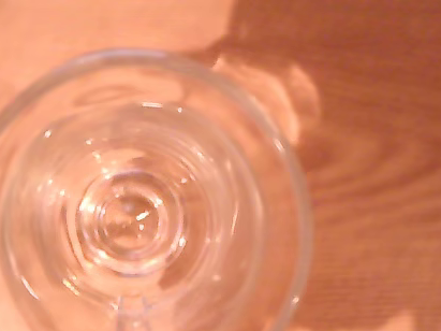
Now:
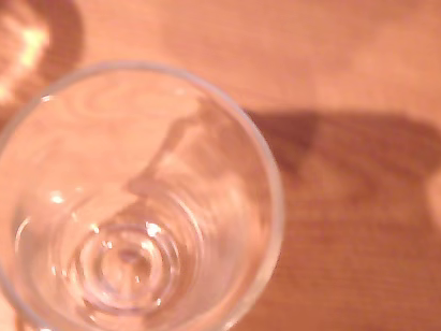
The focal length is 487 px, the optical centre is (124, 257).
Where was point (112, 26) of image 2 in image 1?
out of view
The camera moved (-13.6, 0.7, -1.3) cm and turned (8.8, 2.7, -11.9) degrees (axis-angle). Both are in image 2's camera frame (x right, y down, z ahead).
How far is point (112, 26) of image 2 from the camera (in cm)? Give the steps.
Match in image 1: out of view, so can't triangulate
Depth by eye ≈ 21.9 cm
